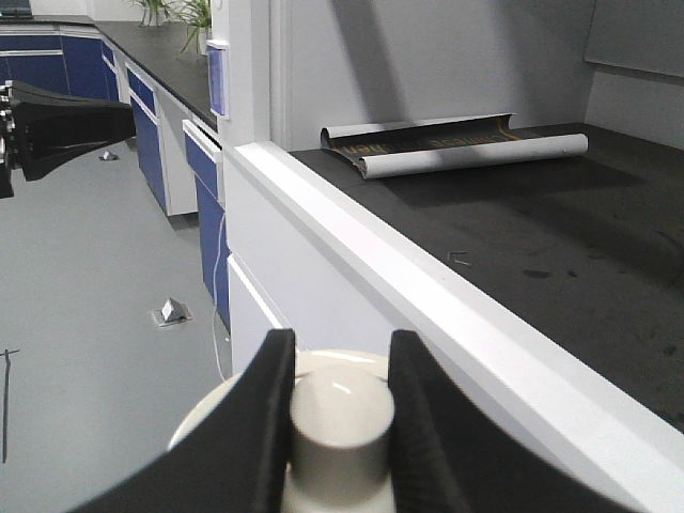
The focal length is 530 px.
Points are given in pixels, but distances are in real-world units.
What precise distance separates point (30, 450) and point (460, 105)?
1337 millimetres

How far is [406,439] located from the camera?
96 millimetres

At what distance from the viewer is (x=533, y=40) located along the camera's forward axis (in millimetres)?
1040

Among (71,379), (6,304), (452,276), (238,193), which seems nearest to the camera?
(452,276)

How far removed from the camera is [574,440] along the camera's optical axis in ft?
1.048

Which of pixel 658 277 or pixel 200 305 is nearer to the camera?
pixel 658 277

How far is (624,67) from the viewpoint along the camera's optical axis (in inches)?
41.73

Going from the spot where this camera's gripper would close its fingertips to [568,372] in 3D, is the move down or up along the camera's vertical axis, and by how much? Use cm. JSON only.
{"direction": "down", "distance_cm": 6.3}

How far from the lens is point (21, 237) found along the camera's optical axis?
241.8 centimetres

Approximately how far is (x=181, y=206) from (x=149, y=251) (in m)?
0.299

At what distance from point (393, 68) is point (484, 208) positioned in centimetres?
35.8

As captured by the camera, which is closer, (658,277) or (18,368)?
(658,277)

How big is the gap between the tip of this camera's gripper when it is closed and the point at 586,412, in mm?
275

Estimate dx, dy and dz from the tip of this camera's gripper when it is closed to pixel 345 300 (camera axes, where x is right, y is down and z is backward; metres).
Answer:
(0.003, 0.039, -0.456)

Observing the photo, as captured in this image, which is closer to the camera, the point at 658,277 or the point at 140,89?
the point at 658,277

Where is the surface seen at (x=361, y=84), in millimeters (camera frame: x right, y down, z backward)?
(31, -261, -902)

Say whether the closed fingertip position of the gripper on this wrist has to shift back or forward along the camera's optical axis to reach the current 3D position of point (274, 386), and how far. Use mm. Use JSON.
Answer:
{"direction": "back", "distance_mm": 27}

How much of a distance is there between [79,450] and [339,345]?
1.090 m

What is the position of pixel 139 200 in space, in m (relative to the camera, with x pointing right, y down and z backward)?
(-1.108, -0.202, -2.877)

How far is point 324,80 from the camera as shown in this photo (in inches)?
34.17

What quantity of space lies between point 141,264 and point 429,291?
2010 millimetres

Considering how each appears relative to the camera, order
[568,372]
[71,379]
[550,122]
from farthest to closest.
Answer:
[71,379] > [550,122] > [568,372]

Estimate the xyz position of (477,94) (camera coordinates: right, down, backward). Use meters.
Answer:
(0.259, -0.278, -1.028)

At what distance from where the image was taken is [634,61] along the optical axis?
103.5 centimetres

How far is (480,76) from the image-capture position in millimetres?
1013

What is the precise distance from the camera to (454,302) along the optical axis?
440 mm

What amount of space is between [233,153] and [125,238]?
1797mm
